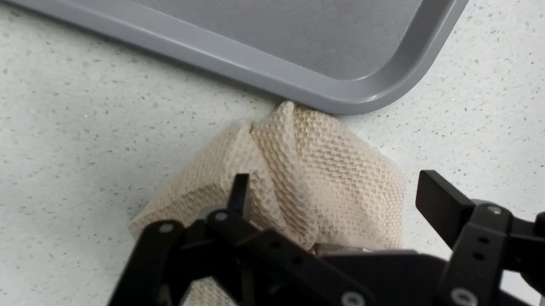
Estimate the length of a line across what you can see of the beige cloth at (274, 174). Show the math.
Real size ~ 16.2 cm
Edges: (187, 167), (404, 185)
Apparent size = sqrt((404 - 187)**2 + (185 - 167)**2) = 218 px
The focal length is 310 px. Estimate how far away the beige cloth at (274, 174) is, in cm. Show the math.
Depth = focal length * real size / apparent size = 310 * 16.2 / 218 = 23.0 cm
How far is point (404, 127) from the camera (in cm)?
24.4
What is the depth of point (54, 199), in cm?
23.3
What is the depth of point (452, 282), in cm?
7.3
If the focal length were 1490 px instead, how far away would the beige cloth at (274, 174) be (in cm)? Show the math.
Depth = focal length * real size / apparent size = 1490 * 16.2 / 218 = 110.7 cm
